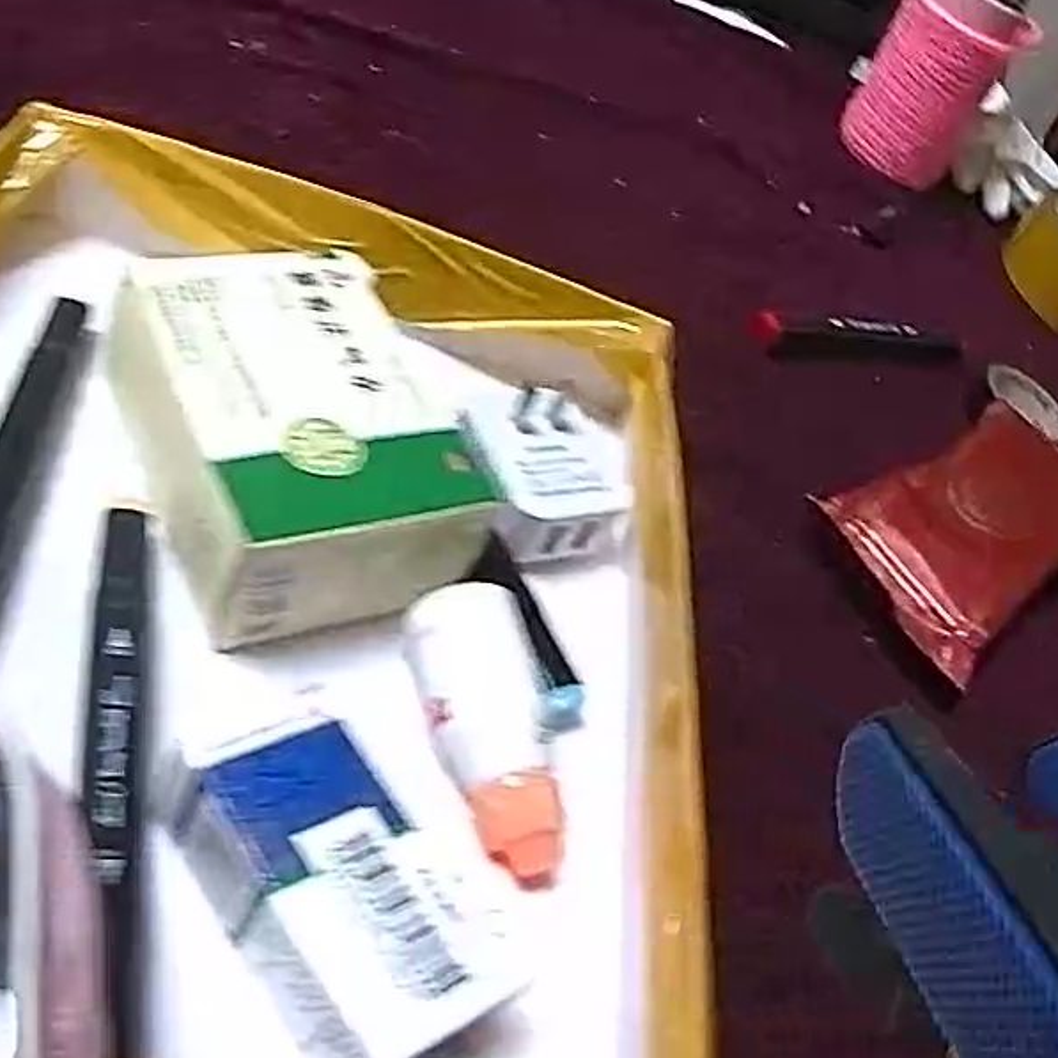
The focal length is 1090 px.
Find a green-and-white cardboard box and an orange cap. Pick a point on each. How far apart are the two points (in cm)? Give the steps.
Green-and-white cardboard box: pixel (316, 490), depth ≈ 24.9 cm
Orange cap: pixel (513, 810), depth ≈ 23.3 cm
Gap across the image ≈ 8.4 cm
Depth gap = 24.9 - 23.3 = 1.6 cm
Total distance = √(gap across the image² + depth gap²) = √(8.4² + 1.6²) = 8.6 cm
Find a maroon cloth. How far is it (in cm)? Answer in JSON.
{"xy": [493, 91], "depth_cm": 55.0}
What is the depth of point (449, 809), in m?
0.24
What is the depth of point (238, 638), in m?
0.26
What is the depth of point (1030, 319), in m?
0.59
